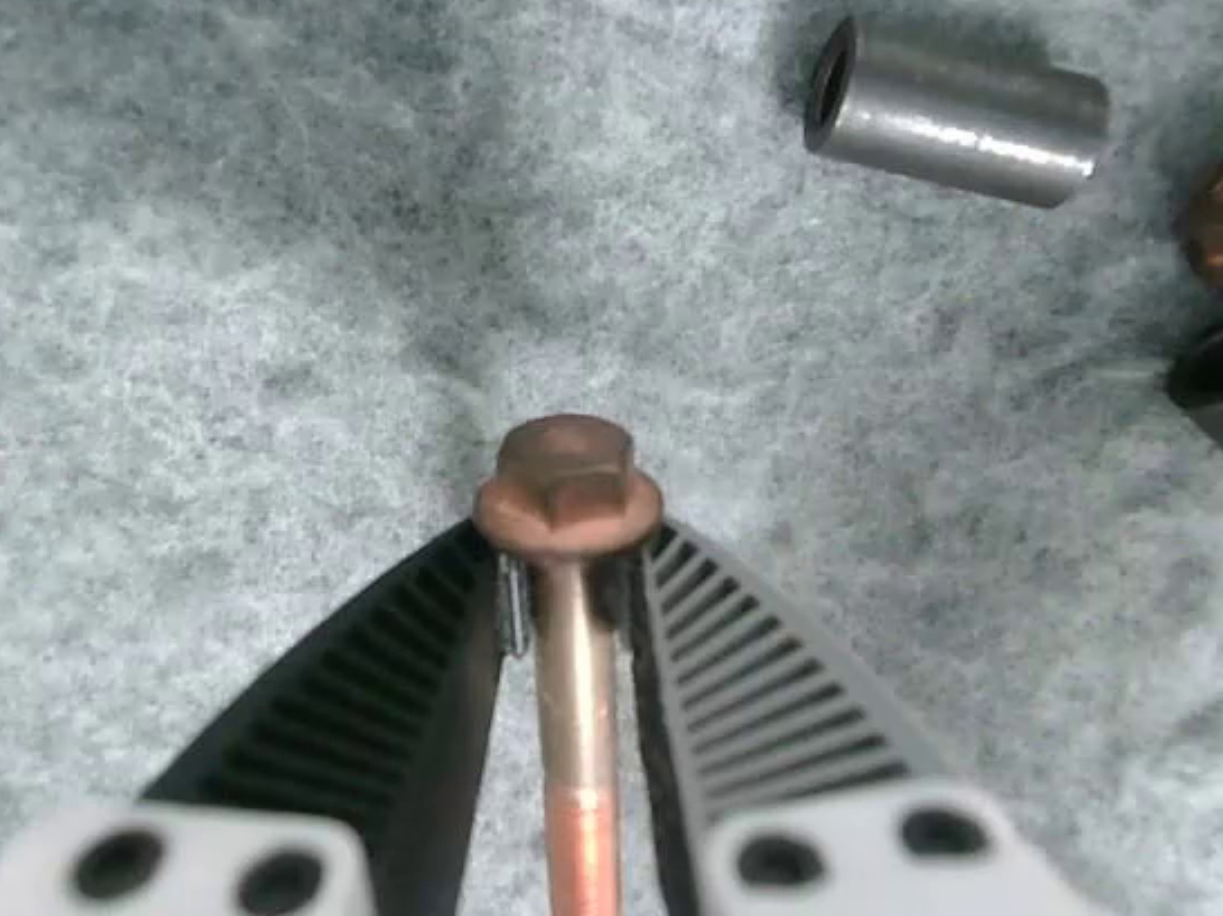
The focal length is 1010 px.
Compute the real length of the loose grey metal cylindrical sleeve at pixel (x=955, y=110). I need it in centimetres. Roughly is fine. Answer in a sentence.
Measured along its longest side, the loose grey metal cylindrical sleeve at pixel (x=955, y=110) is about 4 centimetres.
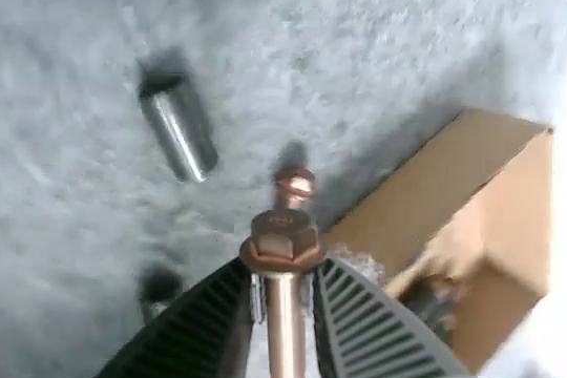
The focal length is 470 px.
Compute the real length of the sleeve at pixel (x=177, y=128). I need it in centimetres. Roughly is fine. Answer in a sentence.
Measured along its longest side, the sleeve at pixel (x=177, y=128) is about 5 centimetres.
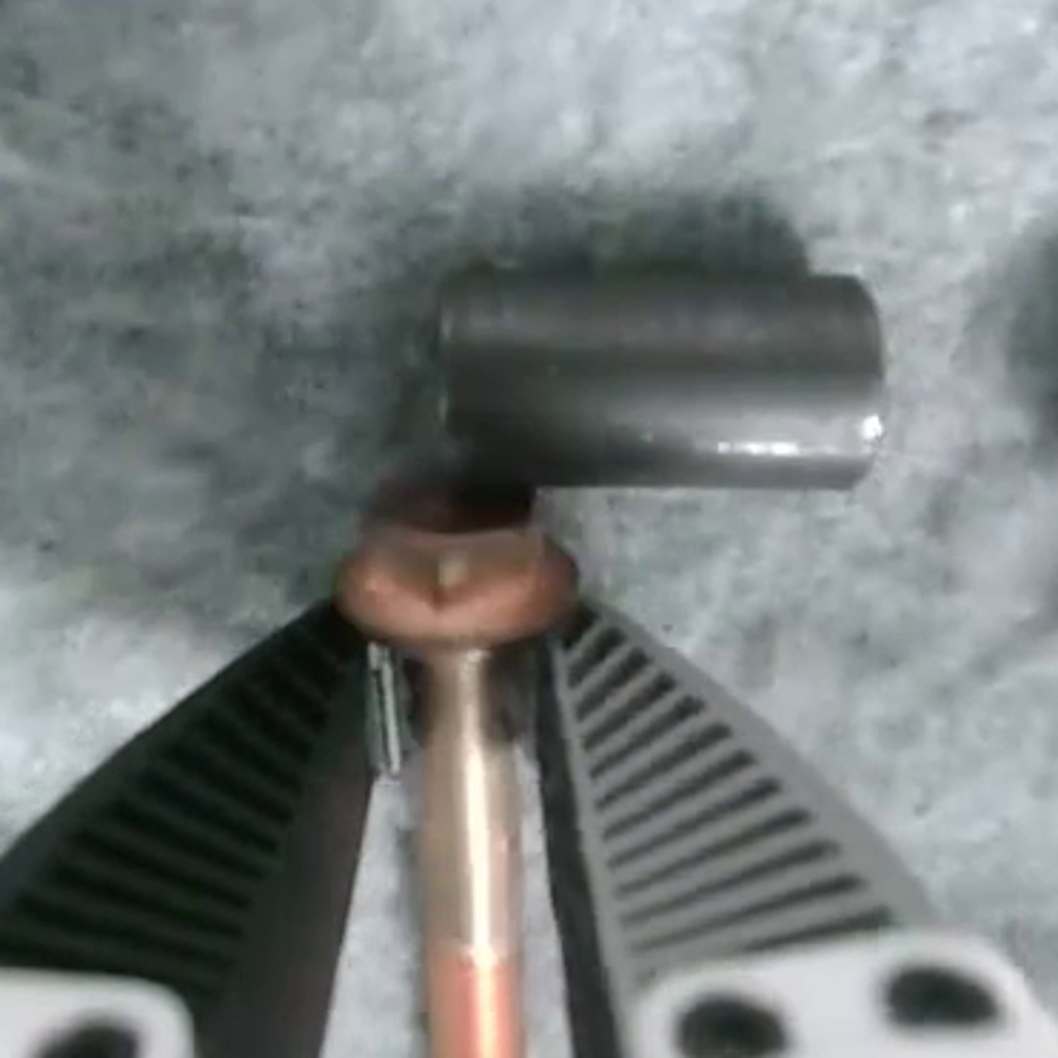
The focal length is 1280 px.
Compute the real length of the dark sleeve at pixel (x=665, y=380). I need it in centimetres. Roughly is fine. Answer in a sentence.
Measured along its longest side, the dark sleeve at pixel (x=665, y=380) is about 3 centimetres.
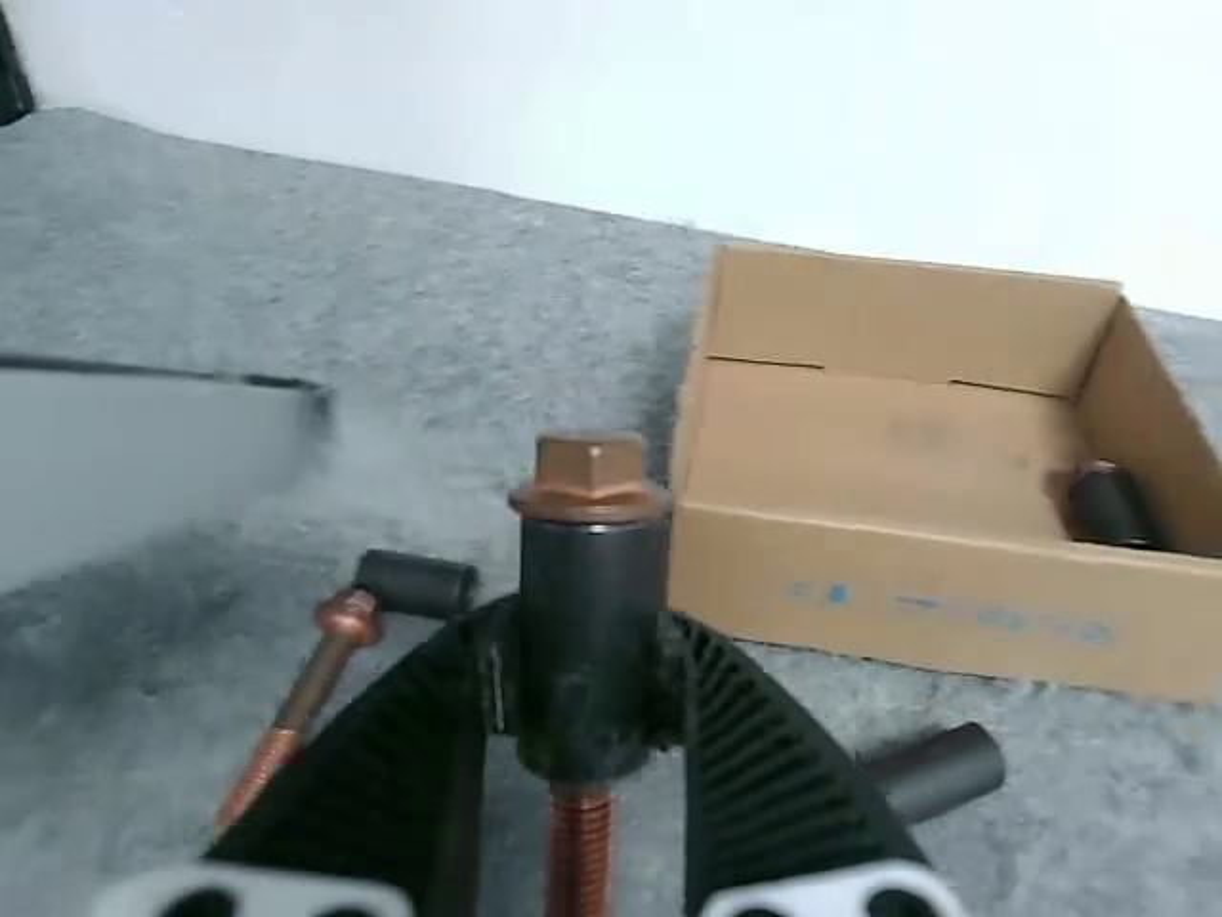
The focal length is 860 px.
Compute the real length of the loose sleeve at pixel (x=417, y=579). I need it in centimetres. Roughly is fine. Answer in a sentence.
Measured along its longest side, the loose sleeve at pixel (x=417, y=579) is about 4 centimetres.
